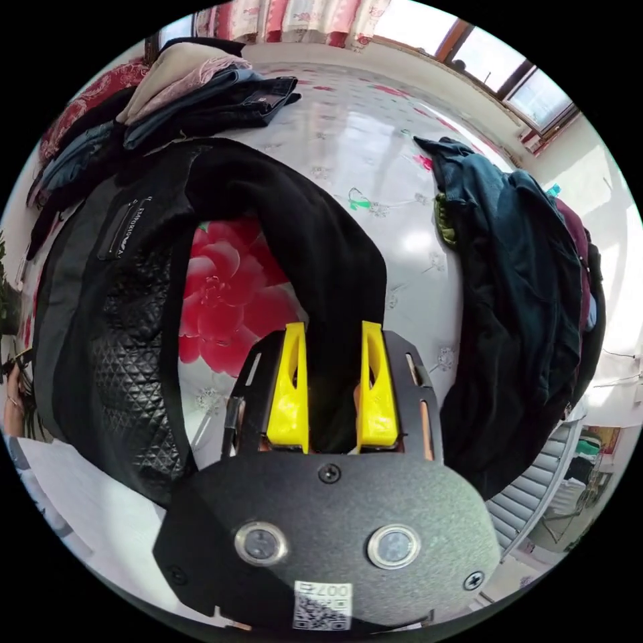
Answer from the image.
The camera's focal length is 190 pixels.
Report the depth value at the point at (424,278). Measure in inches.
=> roughly 11.3 inches
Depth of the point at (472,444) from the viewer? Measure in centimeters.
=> roughly 19.1 centimeters
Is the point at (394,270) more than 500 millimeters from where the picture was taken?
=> no
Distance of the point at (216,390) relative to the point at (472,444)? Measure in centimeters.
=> roughly 37.0 centimeters
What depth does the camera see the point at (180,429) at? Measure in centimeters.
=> roughly 19.2 centimeters
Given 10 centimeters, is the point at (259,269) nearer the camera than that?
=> no
